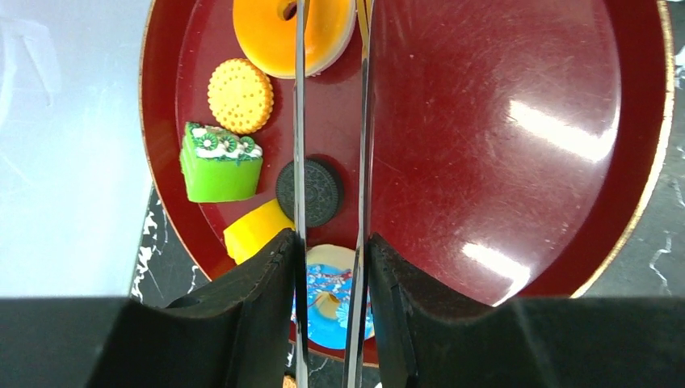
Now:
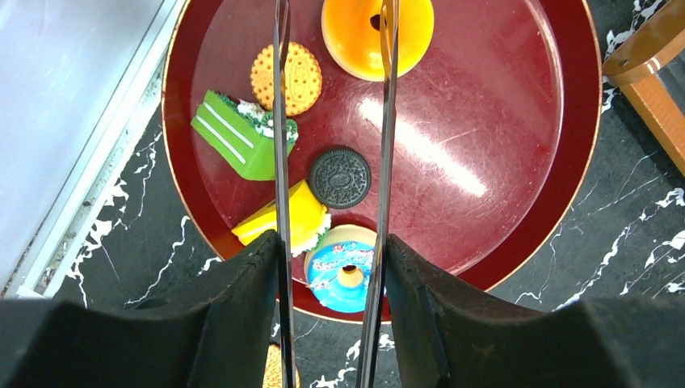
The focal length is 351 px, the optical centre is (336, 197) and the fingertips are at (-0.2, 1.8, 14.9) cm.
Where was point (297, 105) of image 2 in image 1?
[251, 120]
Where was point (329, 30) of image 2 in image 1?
[241, 35]
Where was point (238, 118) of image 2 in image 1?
[191, 143]
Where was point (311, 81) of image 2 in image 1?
[257, 93]
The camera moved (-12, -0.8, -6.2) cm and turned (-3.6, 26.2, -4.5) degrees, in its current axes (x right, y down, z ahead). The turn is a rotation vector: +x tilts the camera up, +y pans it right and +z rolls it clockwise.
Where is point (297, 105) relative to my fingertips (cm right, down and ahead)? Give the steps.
Same point in image 1: (251, 120)
Lens distortion: small
Corrected for the turn = (251, 120) rotated by (3.6, -26.2, 4.5) degrees = (50, 57)
Parallax in x = 50 - 297 = -247 px
Pixels from centre = 50 - 336 = -286 px
Depth = (focal length × move right - pixels from centre × move ahead) / parallax = (351 × (-12) - (-286) × (-6.2)) / (-247) = (-4212 - 1773.2) / (-247) = -5985.2 / (-247) = 24.2 cm
Right of the camera = (x - centre x) × depth / focal length = (297 - 336) × 24.2 / 351 = -2.7 cm
Down from the camera = (y - centre y) × depth / focal length = (105 - 197) × 24.2 / 351 = -6.3 cm
Offset = (right, down, depth) - fingertips = (-2.7, -6.3, 24.2) - (-0.2, 1.8, 14.9) = (-2.5, -8.1, 9.3) cm
Between the fingers? no
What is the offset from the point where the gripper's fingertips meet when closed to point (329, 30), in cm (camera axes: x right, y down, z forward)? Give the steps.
Same point in image 1: (241, 35)
Lens distortion: small
Corrected for the turn = (241, 35) rotated by (3.6, -26.2, 4.5) degrees = (39, -60)
Parallax in x = 39 - 329 = -290 px
Pixels from centre = 39 - 336 = -297 px
Depth = (focal length × move right - pixels from centre × move ahead) / parallax = (351 × (-12) - (-297) × (-6.2)) / (-290) = (-4212 - 1841.4) / (-290) = -6053.4 / (-290) = 20.9 cm
Right of the camera = (x - centre x) × depth / focal length = (329 - 336) × 20.9 / 351 = -0.4 cm
Down from the camera = (y - centre y) × depth / focal length = (30 - 197) × 20.9 / 351 = -9.9 cm
Offset = (right, down, depth) - fingertips = (-0.4, -9.9, 20.9) - (-0.2, 1.8, 14.9) = (-0.2, -11.7, 6.0) cm
Between the fingers? no
